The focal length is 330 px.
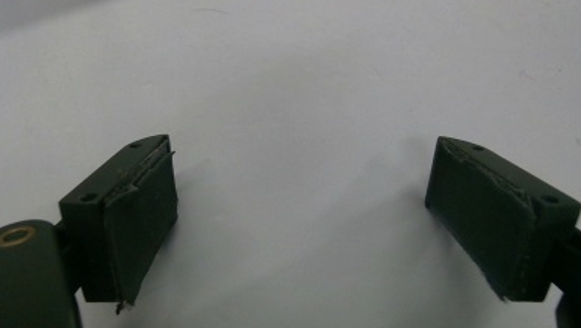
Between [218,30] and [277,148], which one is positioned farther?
[218,30]

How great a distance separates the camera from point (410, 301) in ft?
0.311

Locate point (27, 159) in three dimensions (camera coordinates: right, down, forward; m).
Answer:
(-0.089, -0.002, 0.108)

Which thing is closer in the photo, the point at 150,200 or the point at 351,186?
the point at 150,200

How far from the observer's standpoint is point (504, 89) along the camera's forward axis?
129mm

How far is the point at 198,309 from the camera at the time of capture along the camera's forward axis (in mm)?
91

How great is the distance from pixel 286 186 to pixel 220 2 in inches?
3.59

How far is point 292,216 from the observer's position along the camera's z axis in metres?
0.104

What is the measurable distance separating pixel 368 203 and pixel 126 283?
7.2 centimetres

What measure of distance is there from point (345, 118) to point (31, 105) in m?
0.115

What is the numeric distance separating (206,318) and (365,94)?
93 mm

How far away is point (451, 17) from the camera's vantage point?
145 mm

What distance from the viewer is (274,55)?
0.431ft

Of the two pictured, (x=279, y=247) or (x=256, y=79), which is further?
(x=256, y=79)

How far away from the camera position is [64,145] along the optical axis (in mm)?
110

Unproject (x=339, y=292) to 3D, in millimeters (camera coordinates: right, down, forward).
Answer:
(14, 37, 95)

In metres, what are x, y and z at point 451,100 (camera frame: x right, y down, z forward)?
(0.061, -0.024, 0.126)

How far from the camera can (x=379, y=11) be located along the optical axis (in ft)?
0.474

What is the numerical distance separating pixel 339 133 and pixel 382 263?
0.046m

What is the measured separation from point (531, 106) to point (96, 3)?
18.4 centimetres

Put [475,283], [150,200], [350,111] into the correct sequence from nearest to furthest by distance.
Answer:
[150,200] < [475,283] < [350,111]

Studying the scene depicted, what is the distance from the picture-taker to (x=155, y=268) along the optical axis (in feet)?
0.312

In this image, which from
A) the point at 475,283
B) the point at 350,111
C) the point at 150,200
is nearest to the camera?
the point at 150,200
